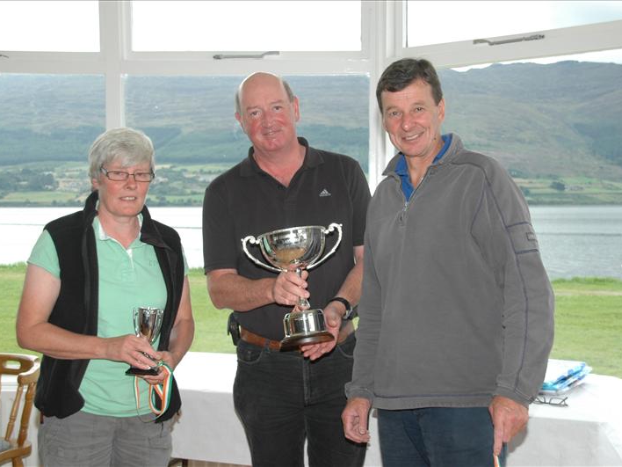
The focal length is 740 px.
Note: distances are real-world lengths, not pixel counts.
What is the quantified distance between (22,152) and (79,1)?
92 cm

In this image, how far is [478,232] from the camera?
5.96ft

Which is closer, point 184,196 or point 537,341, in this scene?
point 537,341

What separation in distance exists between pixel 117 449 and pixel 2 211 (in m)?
2.56

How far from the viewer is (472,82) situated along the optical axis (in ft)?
12.2

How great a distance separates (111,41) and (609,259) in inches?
109

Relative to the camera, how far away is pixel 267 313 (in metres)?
2.48

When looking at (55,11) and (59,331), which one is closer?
(59,331)

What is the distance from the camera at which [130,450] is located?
217 cm

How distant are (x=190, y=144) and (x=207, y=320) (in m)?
0.99

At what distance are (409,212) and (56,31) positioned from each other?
2.93m

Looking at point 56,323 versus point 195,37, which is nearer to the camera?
point 56,323

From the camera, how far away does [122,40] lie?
4022mm

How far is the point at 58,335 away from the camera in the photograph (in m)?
2.07

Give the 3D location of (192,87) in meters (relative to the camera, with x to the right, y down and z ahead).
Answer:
(-0.65, -0.80, 4.08)

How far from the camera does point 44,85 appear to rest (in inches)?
166

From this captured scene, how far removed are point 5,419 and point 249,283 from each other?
222 centimetres

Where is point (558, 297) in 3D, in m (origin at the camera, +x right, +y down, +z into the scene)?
(1.22, 0.32, 3.66)

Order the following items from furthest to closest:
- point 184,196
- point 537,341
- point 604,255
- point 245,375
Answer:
point 184,196 → point 604,255 → point 245,375 → point 537,341

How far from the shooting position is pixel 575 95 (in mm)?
3533

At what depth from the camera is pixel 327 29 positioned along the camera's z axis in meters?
3.91

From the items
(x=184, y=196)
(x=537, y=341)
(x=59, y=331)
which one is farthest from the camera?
(x=184, y=196)

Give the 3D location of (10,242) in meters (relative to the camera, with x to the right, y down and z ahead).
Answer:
(-1.74, 0.05, 4.31)
